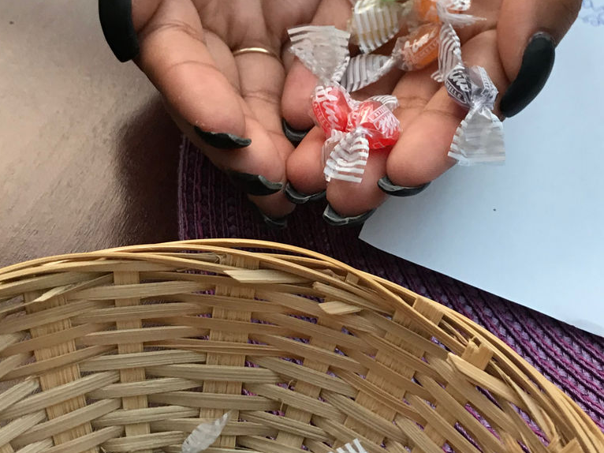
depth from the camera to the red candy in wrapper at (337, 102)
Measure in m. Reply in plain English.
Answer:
From the viewpoint of this photo, the red candy in wrapper at (337, 102) is 0.252m away.
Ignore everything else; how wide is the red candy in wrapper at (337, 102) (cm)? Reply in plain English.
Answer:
A grasp on the red candy in wrapper at (337, 102) requires a jaw opening of about 2.0cm.
